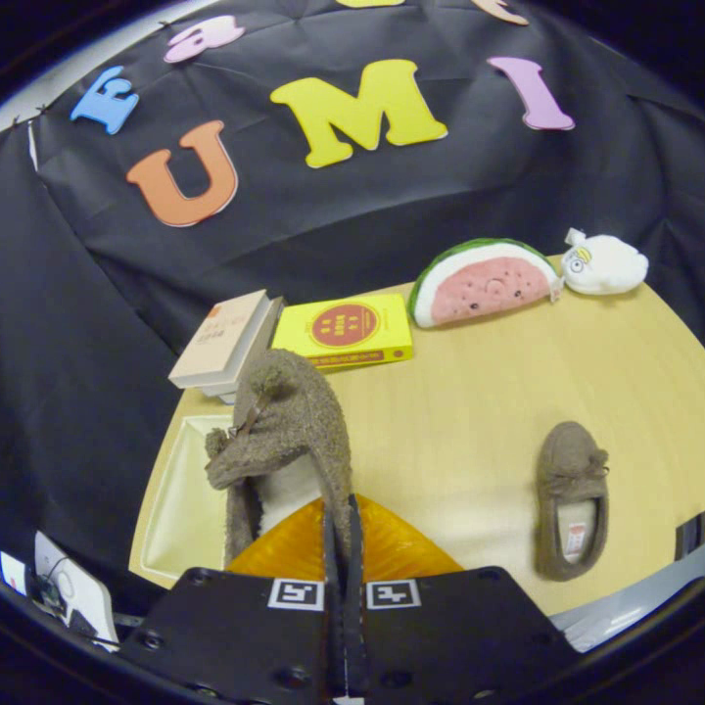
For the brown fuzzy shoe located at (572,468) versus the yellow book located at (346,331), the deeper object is the yellow book.
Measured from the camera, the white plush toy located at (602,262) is 45.5 centimeters away.
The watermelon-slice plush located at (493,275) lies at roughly 51.9 centimeters from the camera.
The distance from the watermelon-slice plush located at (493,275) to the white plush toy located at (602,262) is 25.9 centimeters.
